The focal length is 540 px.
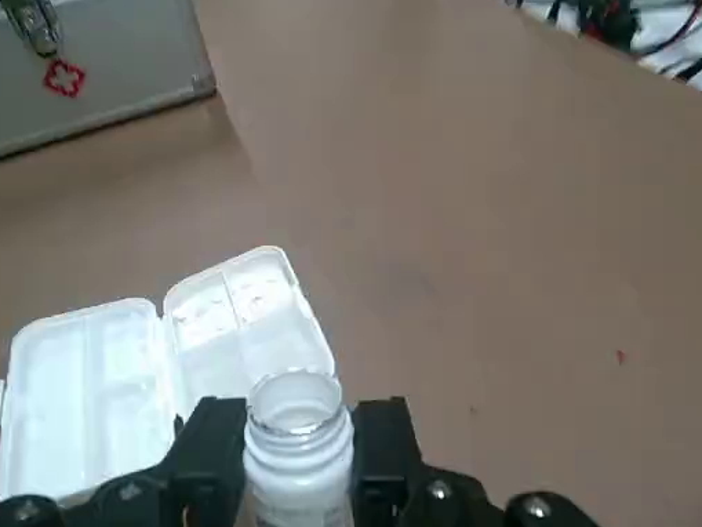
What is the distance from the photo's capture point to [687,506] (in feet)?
0.694

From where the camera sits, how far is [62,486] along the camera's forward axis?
0.734 ft

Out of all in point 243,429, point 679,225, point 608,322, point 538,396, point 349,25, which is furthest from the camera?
point 349,25

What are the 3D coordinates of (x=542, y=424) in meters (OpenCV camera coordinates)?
(0.086, 0.072, 0.242)

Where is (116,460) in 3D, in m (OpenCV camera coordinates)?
(-0.104, 0.088, 0.234)

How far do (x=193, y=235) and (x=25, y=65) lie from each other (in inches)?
8.72

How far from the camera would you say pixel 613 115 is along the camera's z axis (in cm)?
41.2

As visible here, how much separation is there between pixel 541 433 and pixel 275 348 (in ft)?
0.421

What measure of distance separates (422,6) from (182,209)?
0.406 meters

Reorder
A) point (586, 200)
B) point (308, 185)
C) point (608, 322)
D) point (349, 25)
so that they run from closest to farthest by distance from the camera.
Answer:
point (608, 322) < point (586, 200) < point (308, 185) < point (349, 25)

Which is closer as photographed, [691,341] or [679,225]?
[691,341]

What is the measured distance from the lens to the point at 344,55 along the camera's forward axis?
54.4 cm

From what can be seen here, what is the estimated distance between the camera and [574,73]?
0.465 meters

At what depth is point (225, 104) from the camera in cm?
49.8

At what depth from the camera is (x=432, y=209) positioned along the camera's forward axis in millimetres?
356

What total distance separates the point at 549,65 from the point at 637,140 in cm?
13.4

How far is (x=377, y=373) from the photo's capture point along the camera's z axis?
10.64 inches

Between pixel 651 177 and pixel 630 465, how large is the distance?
20.9 cm

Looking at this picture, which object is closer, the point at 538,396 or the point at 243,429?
the point at 243,429

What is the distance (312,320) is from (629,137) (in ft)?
0.925

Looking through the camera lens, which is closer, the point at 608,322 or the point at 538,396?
the point at 538,396

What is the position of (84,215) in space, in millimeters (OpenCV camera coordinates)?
(-201, -36, 395)

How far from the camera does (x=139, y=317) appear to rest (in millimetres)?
293
